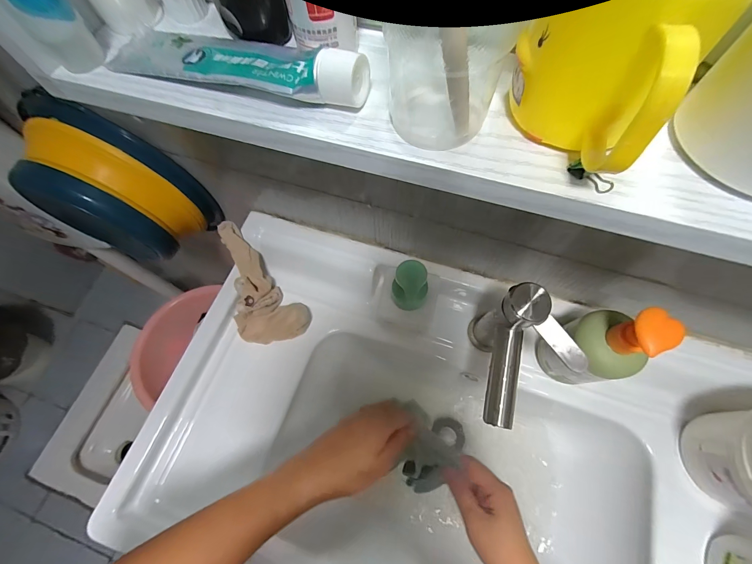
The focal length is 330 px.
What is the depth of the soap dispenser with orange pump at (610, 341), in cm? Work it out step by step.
Opposite edges: (534, 352), (686, 334)
Physical span: about 16.2 cm
Apparent span = sqrt((686 - 534)^2 + (352 - 334)^2) = 153 px
Distance = focal length * physical span / apparent span = 330 * 16.2 / 153 = 34.9 cm
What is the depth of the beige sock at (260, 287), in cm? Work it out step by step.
Opposite edges: (217, 230), (306, 331)
Physical span: about 20.3 cm
Apparent span = sqrt((306 - 217)^2 + (331 - 230)^2) = 135 px
Distance = focal length * physical span / apparent span = 330 * 20.3 / 135 = 49.6 cm
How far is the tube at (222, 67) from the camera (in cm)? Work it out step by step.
Opposite edges: (121, 47), (370, 82)
Physical span: about 14.6 cm
Apparent span = sqrt((370 - 121)^2 + (82 - 47)^2) = 251 px
Distance = focal length * physical span / apparent span = 330 * 14.6 / 251 = 19.2 cm
